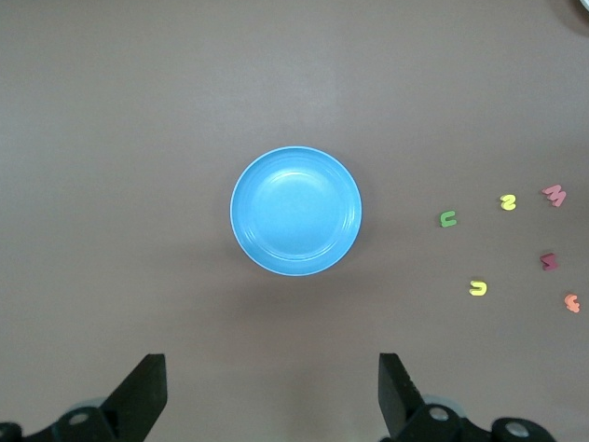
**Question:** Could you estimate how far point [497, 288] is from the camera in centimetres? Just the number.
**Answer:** 59.2

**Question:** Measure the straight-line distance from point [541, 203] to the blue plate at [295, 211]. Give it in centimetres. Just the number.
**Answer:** 39.3

